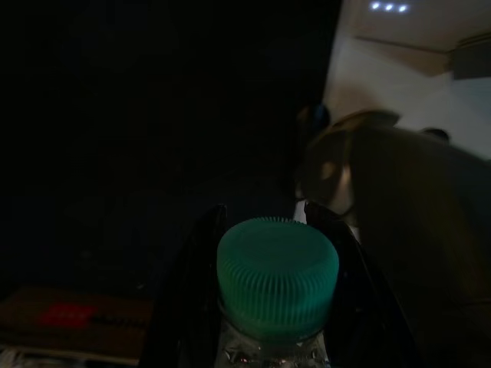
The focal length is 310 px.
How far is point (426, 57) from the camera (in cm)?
60.0
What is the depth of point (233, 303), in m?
0.068
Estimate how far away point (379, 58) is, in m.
0.602
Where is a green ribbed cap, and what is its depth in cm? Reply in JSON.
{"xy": [278, 264], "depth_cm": 6.9}
